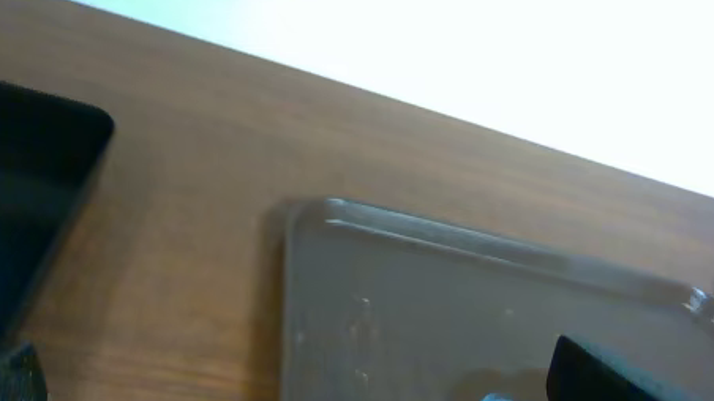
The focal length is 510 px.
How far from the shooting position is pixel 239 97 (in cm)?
49.5

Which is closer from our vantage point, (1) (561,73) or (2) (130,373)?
(2) (130,373)

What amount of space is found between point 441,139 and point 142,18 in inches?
14.12

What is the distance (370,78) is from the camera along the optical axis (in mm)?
602

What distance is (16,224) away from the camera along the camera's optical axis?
0.286m

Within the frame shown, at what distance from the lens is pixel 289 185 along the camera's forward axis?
418 millimetres

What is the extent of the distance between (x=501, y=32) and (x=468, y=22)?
0.039m

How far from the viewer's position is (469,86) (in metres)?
0.617

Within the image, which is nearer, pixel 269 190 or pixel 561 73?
pixel 269 190

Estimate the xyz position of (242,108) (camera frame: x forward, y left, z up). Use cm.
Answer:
(48.2, 11.0, 8.9)

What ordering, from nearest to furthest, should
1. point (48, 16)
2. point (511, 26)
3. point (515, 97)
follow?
point (48, 16), point (511, 26), point (515, 97)

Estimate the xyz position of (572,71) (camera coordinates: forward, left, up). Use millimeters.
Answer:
(611, -244, 148)

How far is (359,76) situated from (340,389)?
39.9 centimetres

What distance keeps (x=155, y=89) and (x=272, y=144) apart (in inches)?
4.79

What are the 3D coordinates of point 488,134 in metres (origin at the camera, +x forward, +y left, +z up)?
(0.640, -0.158, 0.080)

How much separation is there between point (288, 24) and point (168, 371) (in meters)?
0.411

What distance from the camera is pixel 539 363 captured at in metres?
0.370

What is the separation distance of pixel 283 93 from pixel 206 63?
0.087 m

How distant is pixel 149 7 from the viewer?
0.533 meters

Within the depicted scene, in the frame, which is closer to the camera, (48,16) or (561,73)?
(48,16)

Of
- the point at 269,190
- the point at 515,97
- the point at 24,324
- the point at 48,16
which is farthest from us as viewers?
the point at 515,97

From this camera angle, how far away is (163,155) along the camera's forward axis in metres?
0.386

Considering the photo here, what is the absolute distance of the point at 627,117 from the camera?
0.655 metres
